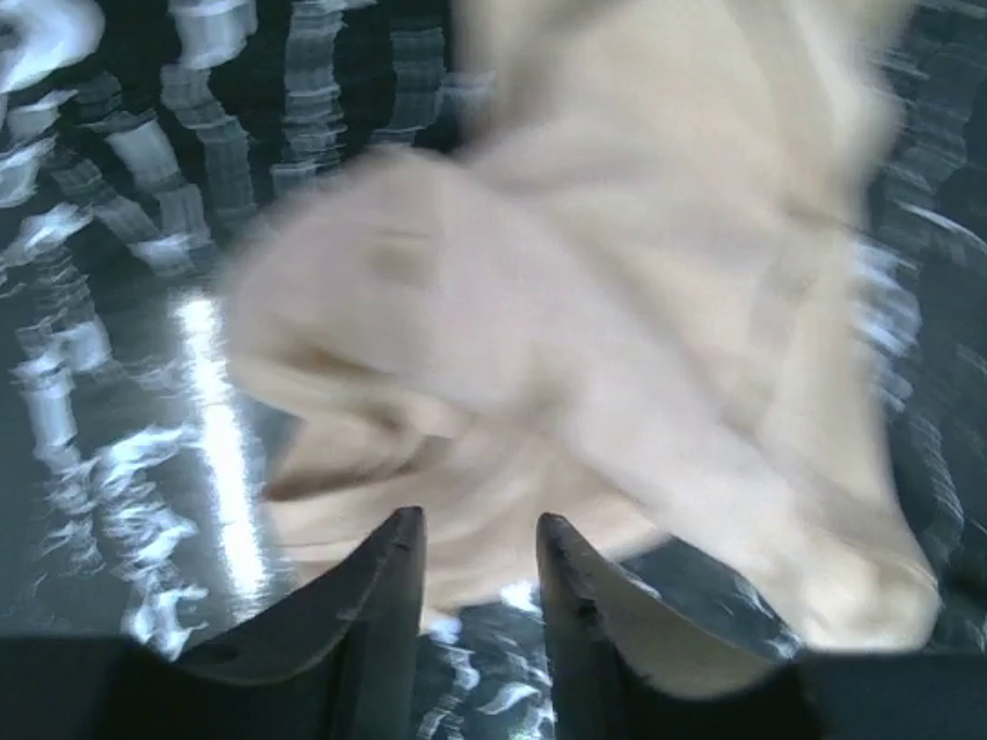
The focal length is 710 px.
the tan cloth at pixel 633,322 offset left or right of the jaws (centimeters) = right: 4
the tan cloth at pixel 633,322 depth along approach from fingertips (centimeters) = 8
